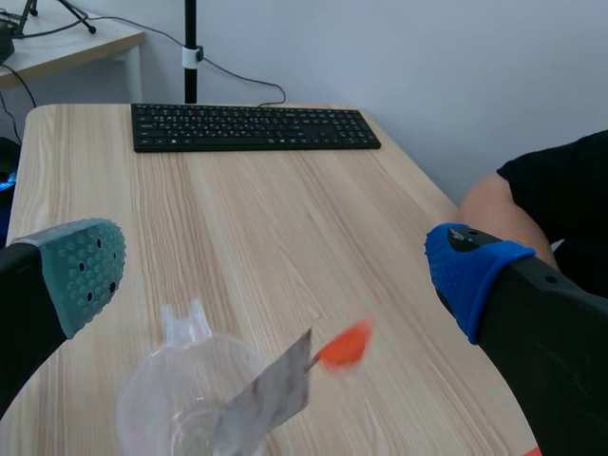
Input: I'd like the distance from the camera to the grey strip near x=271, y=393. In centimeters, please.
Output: 22.3 cm.
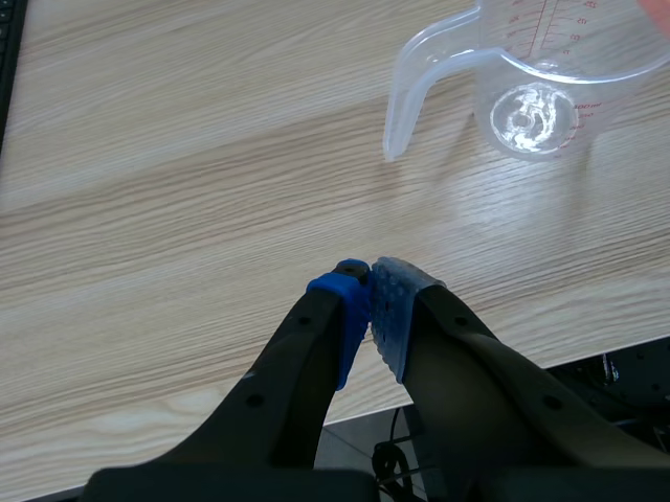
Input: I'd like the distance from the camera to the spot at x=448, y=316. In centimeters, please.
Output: 8.9 cm.
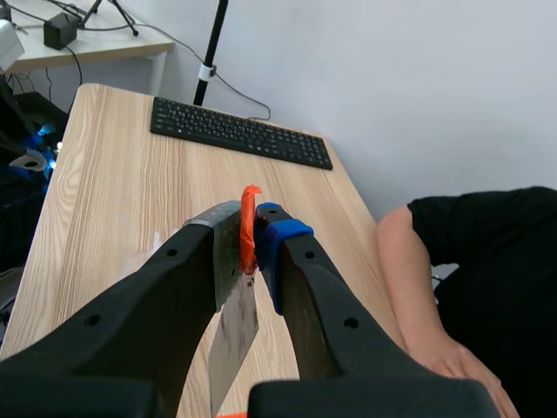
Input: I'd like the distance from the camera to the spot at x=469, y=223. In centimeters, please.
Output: 56.0 cm.
